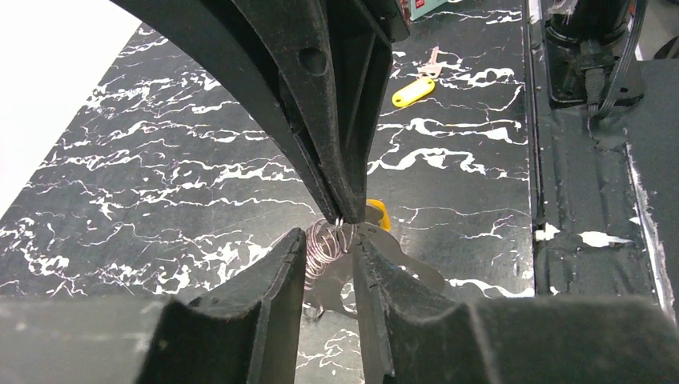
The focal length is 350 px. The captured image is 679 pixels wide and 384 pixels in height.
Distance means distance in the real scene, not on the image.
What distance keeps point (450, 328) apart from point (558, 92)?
366 mm

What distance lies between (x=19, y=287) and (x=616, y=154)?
25.84 inches

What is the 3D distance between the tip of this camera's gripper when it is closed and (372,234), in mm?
24

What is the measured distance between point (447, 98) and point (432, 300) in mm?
331

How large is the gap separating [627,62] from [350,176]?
29.2cm

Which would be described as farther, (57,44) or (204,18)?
(57,44)

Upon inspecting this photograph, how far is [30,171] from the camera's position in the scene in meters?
0.558

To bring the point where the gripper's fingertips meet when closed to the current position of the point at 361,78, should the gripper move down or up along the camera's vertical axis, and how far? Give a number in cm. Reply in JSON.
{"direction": "up", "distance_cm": 6.3}

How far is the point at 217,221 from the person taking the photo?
0.378 meters

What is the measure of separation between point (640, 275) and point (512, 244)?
81 mm

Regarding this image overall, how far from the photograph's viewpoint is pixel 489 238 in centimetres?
27.9

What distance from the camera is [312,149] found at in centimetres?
13.1

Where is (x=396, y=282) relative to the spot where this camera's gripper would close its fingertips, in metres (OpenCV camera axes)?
(0.019, 0.004, -0.061)

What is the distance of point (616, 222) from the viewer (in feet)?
0.844

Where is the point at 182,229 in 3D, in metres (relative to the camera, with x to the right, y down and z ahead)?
(-0.170, 0.038, 0.388)

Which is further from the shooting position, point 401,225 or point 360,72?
point 401,225

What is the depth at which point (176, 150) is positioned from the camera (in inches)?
18.26

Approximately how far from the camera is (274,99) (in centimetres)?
11.5

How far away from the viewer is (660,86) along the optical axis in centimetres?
29.6

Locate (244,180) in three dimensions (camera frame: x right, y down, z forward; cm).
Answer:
(-10.1, -1.7, 39.5)

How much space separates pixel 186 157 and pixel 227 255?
17.0 cm

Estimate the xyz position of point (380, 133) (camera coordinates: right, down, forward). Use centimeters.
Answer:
(5.0, -6.6, 36.8)

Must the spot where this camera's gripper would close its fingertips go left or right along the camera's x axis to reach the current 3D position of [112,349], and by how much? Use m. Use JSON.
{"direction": "left", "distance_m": 0.017}

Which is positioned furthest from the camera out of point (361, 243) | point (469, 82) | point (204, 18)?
point (469, 82)

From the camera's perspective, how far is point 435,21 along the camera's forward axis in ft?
1.420

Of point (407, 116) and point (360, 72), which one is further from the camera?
point (407, 116)

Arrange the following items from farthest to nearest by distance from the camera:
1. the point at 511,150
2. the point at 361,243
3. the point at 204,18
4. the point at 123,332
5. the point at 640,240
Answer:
the point at 511,150
the point at 640,240
the point at 361,243
the point at 204,18
the point at 123,332
